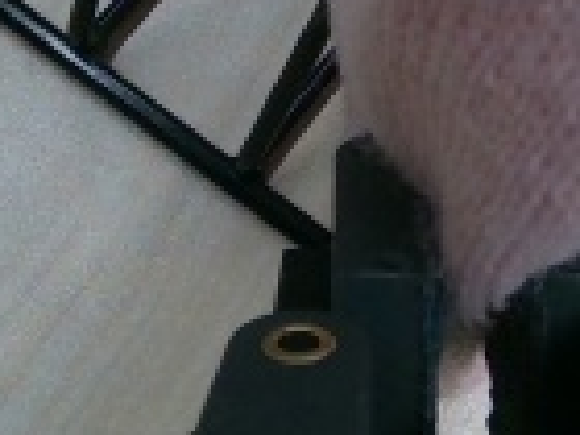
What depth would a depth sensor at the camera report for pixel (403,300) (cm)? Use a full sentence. The z-distance from the camera to pixel (403,300) is 8.1 cm.
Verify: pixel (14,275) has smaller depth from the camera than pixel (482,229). no
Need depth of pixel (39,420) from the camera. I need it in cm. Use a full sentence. In camera coordinates, pixel (39,420) has a depth of 13.2 cm.
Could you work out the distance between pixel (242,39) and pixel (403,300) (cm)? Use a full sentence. The estimated distance from pixel (403,300) to pixel (242,39) is 7.6 cm.
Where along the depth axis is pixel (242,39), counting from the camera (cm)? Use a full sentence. Looking through the camera, pixel (242,39) is about 14.6 cm away.
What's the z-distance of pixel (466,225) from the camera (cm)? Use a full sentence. Pixel (466,225) has a depth from the camera of 8.2 cm.
